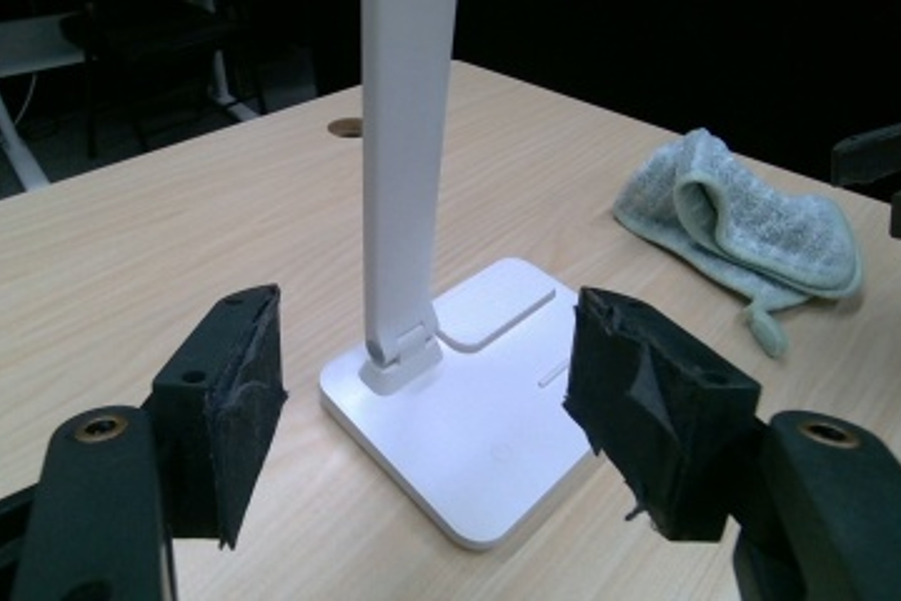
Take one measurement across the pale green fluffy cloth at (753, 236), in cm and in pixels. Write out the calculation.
Real span ≈ 14.4 cm
Edges: (657, 151), (822, 297)
Span in pixels = √((822 − 657)² + (297 − 151)²) = 220 px
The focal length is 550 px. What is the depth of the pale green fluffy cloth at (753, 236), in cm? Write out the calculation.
Distance from the camera = focal length × real span / span in pixels = 550 × 14.4 / 220 = 36.0 cm
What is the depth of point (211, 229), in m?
0.42
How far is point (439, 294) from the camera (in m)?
0.36
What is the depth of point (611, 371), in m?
0.09
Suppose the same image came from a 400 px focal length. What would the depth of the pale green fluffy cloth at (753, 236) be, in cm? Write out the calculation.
Distance from the camera = focal length × real span / span in pixels = 400 × 14.4 / 220 = 26.2 cm
